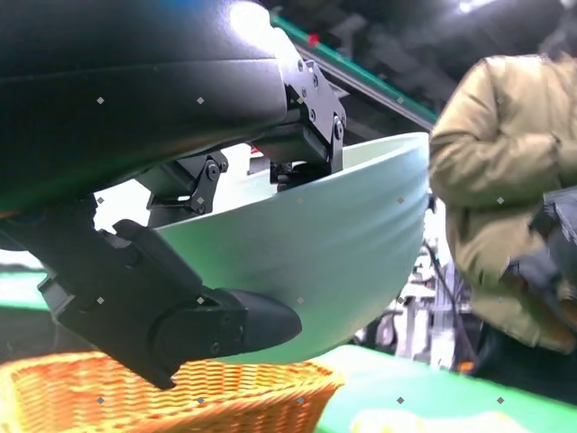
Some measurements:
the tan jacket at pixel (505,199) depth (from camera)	0.707 meters
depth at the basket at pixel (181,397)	0.397 meters
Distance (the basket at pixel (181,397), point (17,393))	0.155 meters
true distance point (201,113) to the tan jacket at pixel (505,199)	0.764 meters
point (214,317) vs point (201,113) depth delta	0.029 meters
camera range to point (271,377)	0.431 meters
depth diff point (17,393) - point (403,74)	-3.614 meters
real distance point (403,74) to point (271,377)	4.112 meters
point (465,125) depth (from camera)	0.794 meters
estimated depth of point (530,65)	0.795 meters
